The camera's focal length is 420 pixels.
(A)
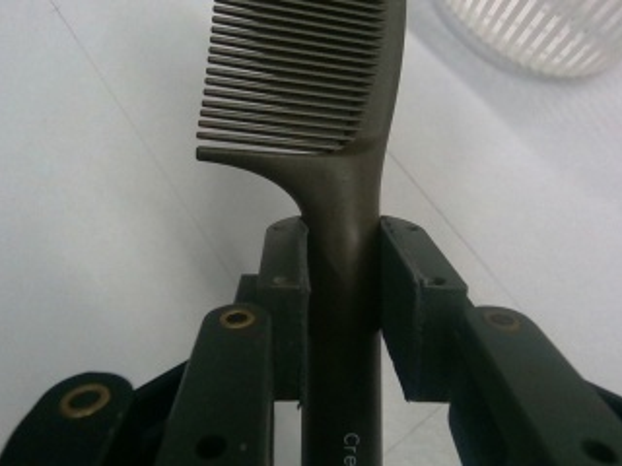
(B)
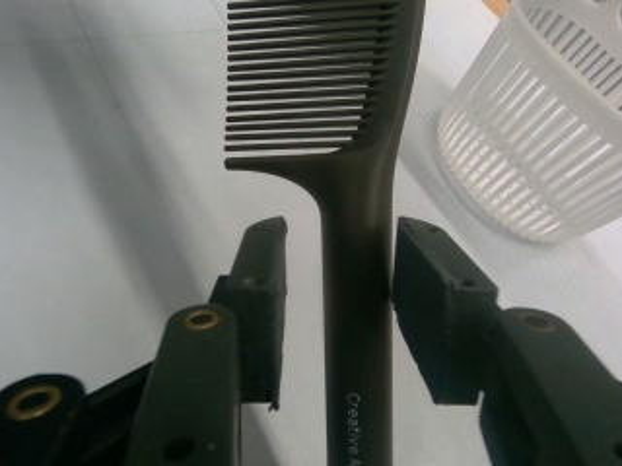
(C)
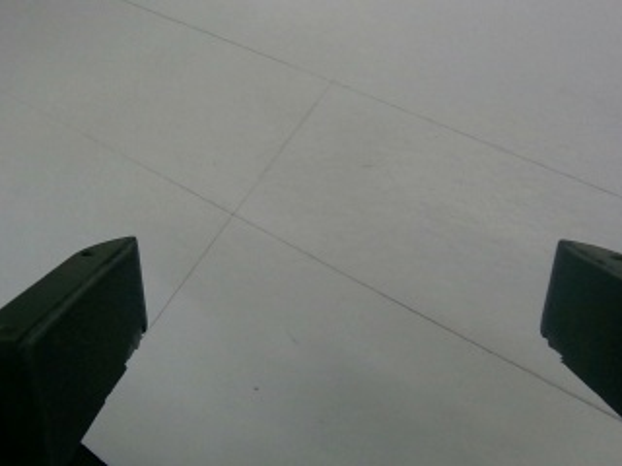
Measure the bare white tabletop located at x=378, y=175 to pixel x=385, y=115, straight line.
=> Around 1.4 in.
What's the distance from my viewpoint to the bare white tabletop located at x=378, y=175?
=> Around 8.0 in.
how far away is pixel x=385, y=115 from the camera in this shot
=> Around 8.6 in.
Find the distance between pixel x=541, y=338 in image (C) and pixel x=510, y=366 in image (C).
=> Around 0.7 in.
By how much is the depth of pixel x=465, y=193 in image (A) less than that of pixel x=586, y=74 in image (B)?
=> 3.0 in.
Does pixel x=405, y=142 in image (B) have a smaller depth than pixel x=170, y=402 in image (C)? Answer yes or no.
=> No.
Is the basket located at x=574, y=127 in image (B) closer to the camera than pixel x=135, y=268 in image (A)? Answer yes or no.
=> No.
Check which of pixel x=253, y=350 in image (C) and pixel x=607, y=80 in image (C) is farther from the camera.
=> Pixel x=607, y=80 in image (C).
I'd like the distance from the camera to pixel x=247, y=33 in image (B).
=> Around 3.5 in.
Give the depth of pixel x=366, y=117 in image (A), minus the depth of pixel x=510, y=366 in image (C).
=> -2.9 in.
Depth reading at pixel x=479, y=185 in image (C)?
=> Around 7.8 in.
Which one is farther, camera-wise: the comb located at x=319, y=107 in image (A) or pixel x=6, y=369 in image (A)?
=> Pixel x=6, y=369 in image (A).
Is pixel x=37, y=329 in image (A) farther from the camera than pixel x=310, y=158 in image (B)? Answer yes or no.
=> Yes.
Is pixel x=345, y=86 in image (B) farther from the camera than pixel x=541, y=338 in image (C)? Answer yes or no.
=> No.
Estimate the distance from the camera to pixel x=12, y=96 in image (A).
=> Around 7.3 in.
